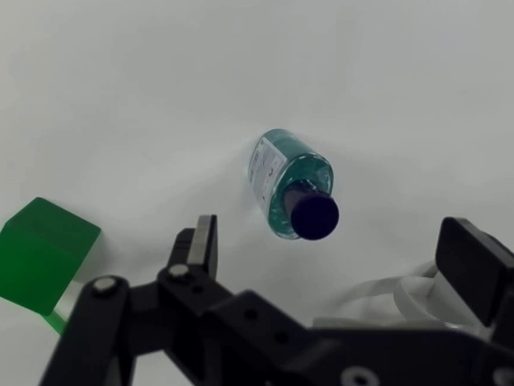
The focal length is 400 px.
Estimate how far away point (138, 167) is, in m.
0.286
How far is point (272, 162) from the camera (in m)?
0.232
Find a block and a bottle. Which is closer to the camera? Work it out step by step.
Block: at (45, 240), depth: about 24.9 cm
Bottle: at (289, 171), depth: about 20.8 cm
Compare the depths: 20.8 < 24.9
Closer to the camera: bottle
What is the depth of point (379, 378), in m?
0.070
